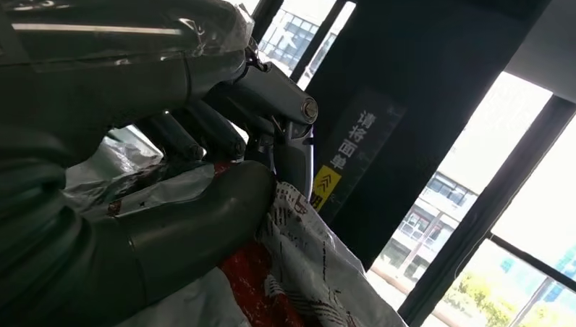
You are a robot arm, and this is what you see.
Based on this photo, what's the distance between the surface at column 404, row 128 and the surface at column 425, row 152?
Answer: 3 cm.
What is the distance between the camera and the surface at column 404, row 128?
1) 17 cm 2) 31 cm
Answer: 2
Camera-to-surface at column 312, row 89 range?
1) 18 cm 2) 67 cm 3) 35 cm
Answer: 3
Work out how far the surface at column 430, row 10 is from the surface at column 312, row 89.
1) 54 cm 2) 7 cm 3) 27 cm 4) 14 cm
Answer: 4
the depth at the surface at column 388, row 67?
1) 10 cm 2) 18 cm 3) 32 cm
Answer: 3
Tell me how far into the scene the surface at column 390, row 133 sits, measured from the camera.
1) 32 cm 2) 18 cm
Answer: 1
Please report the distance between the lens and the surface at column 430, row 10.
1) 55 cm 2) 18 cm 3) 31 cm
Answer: 3
